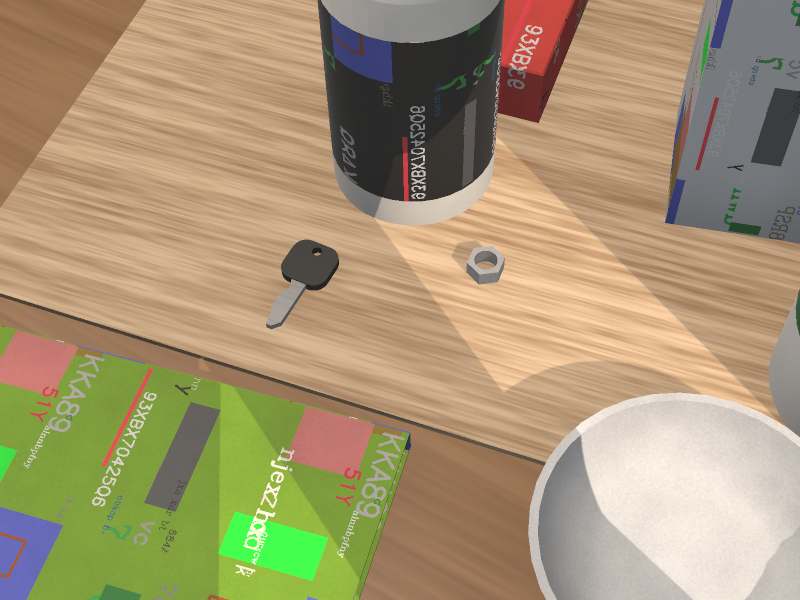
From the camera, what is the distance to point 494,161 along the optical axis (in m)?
0.503

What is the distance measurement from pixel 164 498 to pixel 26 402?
6.5 centimetres

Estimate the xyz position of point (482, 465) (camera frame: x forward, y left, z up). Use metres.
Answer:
(0.427, -0.029, -0.058)

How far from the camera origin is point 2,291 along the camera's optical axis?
0.470 m

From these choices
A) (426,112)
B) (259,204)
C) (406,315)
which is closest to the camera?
(426,112)

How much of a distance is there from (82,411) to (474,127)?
17.5 centimetres

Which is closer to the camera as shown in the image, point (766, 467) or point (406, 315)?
point (766, 467)

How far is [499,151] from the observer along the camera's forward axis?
506 mm

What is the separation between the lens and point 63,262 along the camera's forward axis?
18.81 inches

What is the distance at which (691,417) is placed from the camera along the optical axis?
0.410 m

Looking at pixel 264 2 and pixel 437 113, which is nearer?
pixel 437 113

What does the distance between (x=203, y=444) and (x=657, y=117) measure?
0.781 feet

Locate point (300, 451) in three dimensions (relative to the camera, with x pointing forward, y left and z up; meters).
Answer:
(0.418, 0.034, -0.052)

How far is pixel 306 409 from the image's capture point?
42.7 centimetres

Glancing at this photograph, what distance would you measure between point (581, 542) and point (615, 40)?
0.245 m

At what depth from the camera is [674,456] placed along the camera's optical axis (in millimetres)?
414

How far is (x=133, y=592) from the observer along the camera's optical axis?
390 mm
